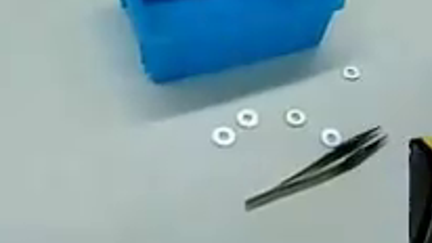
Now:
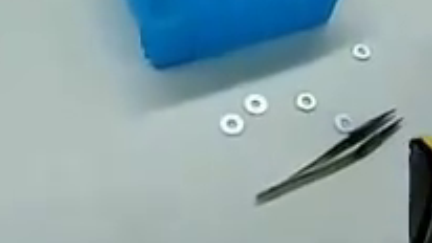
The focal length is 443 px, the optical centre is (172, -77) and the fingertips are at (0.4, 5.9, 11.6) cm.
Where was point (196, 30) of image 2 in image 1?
[193, 49]
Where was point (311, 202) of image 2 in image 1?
[298, 210]
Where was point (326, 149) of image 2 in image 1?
[313, 161]
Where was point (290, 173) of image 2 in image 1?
[278, 182]
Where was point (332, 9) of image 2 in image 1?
[323, 32]
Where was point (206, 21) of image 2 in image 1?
[203, 41]
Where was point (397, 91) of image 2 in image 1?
[385, 109]
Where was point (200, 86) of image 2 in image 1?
[196, 101]
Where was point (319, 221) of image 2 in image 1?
[305, 229]
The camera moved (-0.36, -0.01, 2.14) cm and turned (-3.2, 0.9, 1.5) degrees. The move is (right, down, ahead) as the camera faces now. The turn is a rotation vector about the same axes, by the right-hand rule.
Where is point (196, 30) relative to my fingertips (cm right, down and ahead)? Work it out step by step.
Same point in image 1: (193, 49)
Lens distortion: small
Corrected for the turn = (193, 49) rotated by (3.2, -0.9, -1.5) degrees = (189, 22)
Shift in y = 22 - 30 = -8 px, too small to triangulate
Estimated depth ~ 28.3 cm
Right of the camera ~ 1.5 cm
Down from the camera ~ 7.0 cm
From the fingertips = (right, down, depth) - fingertips = (1.5, 7.0, 28.3) - (0.4, 5.9, 11.6) = (1.1, 1.1, 16.7) cm
Between the fingers? no
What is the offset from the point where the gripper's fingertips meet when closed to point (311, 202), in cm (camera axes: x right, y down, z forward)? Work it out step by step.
Same point in image 1: (298, 210)
Lens distortion: too large to triangulate
Estimated depth ~ 22.0 cm
Right of the camera ~ 8.4 cm
Down from the camera ~ 16.9 cm
From the fingertips = (right, down, depth) - fingertips = (8.4, 16.9, 22.0) - (0.4, 5.9, 11.6) = (8.0, 11.0, 10.4) cm
Between the fingers? no
